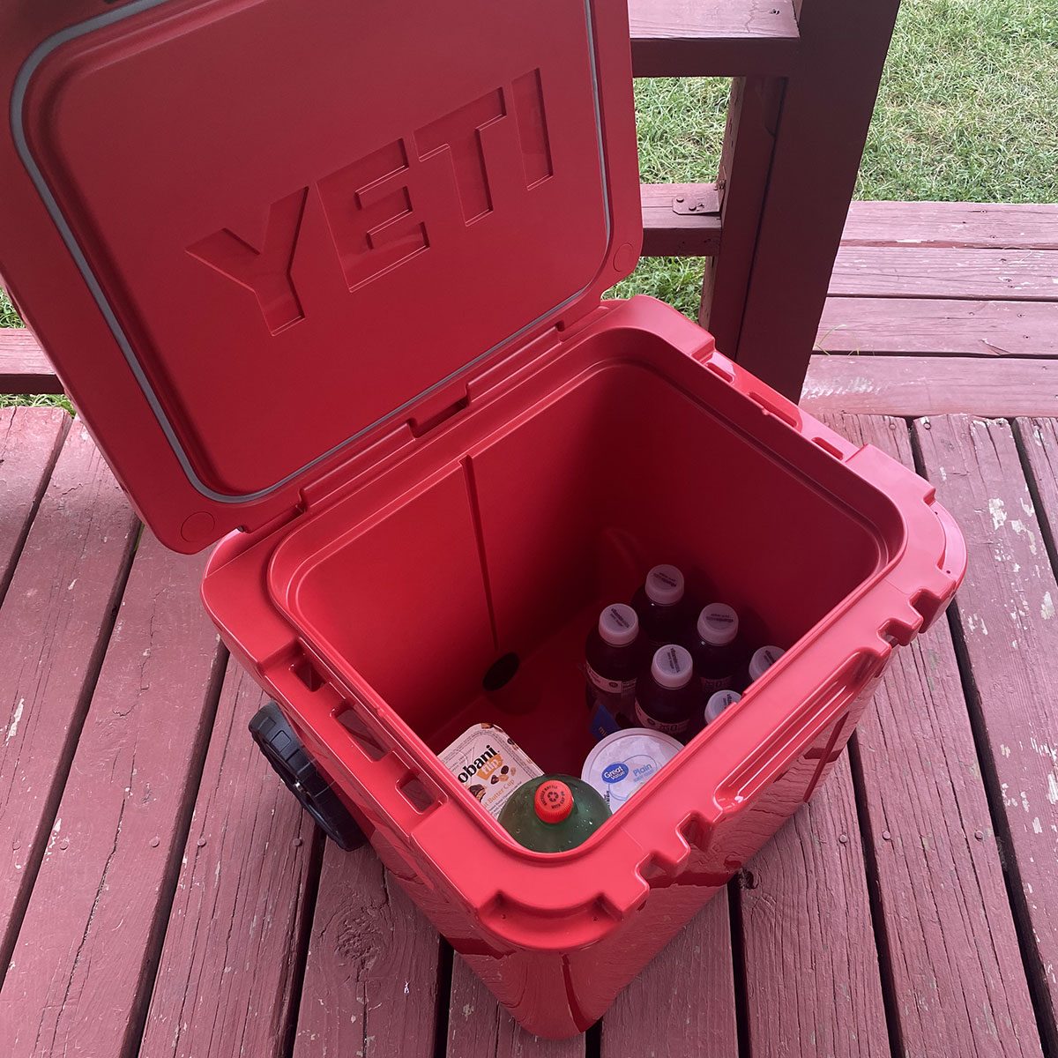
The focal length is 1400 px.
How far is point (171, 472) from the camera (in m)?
0.969
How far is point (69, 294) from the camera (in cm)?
87.1
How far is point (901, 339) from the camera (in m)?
1.749
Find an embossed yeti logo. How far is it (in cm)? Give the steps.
Pixel: (384, 200)
Opposite edges: (238, 282), (543, 111)
Apparent size = √((543 − 238)² + (282 − 111)²) = 350 px
True size ≈ 24.1 cm
Depth = focal length × true size ÷ apparent size = 1400 × 24.1 ÷ 350 = 96.4 cm
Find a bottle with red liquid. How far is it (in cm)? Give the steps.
Pixel: (614, 660)
Opposite edges: (610, 714), (618, 602)
Apparent size = √((618 − 610)² + (714 − 602)²) = 112 px
True size ≈ 10.0 cm
Depth = focal length × true size ÷ apparent size = 1400 × 10.0 ÷ 112 = 125.0 cm
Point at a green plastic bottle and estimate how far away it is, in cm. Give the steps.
Pixel: (554, 814)
Opposite edges: (499, 819), (608, 808)
Apparent size = √((608 − 499)² + (819 − 808)²) = 110 px
True size ≈ 8.3 cm
Depth = focal length × true size ÷ apparent size = 1400 × 8.3 ÷ 110 = 105.6 cm
